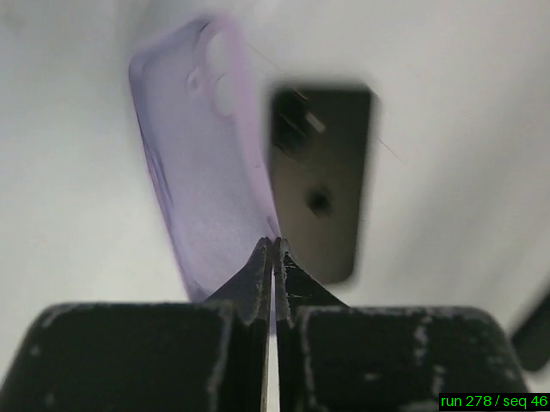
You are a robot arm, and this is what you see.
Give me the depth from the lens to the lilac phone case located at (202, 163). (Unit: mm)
Approx. 201mm
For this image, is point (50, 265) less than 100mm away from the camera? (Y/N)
N
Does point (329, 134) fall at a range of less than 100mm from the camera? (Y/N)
N
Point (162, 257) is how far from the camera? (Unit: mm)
Approx. 219mm
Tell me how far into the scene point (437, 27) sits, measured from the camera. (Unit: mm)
Approx. 212mm
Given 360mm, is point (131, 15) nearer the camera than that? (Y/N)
Y
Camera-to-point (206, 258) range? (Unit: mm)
Approx. 212mm
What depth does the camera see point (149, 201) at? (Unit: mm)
Approx. 205mm
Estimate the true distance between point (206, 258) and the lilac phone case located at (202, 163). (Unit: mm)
Approx. 60mm
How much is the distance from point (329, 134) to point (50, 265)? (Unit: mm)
Approx. 190mm
